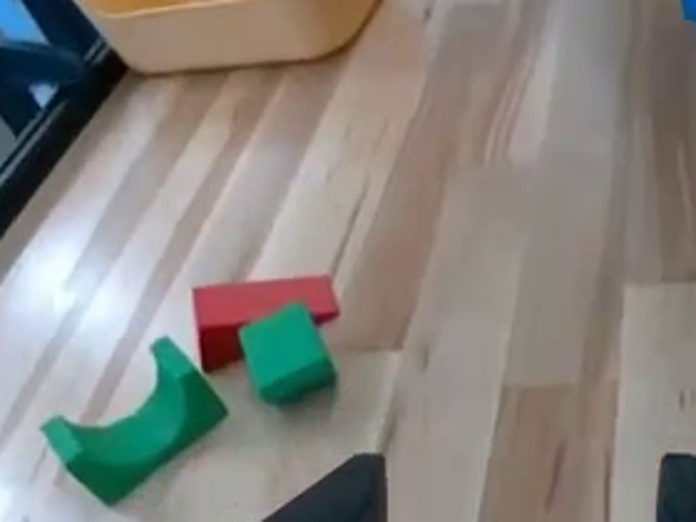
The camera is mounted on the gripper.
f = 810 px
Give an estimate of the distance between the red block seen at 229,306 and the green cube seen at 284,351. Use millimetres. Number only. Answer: 46
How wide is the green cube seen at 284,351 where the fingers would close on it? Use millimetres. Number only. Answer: 31
